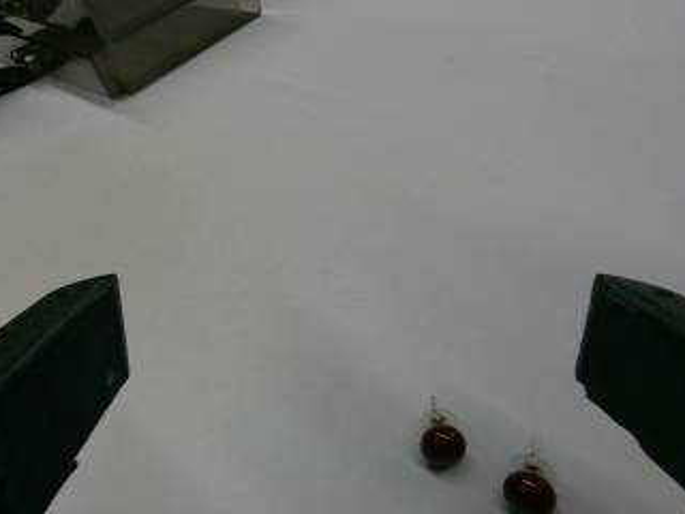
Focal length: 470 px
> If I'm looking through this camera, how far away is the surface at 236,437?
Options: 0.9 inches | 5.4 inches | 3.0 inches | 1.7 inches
5.4 inches
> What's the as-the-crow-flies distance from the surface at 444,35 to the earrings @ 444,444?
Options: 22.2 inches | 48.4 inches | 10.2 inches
10.2 inches
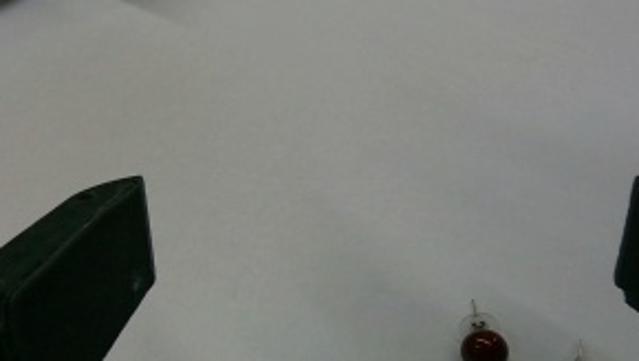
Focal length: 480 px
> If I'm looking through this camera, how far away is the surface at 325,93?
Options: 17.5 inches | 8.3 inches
8.3 inches
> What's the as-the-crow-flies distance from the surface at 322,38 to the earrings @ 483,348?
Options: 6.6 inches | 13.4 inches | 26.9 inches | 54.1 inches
6.6 inches
